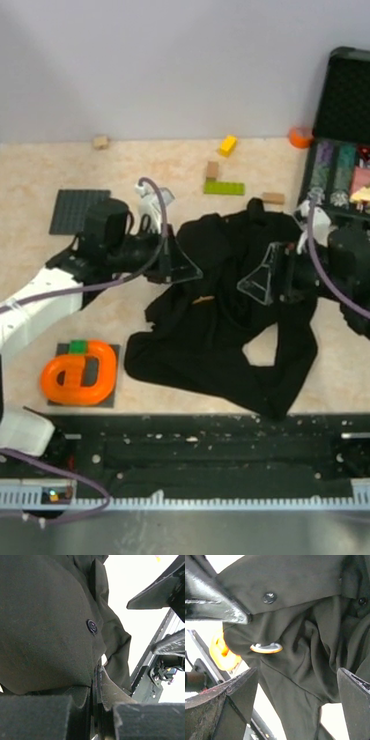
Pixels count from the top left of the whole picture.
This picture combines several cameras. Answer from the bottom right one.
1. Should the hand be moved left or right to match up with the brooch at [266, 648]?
Left
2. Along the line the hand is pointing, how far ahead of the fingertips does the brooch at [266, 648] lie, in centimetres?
About 6.2 centimetres
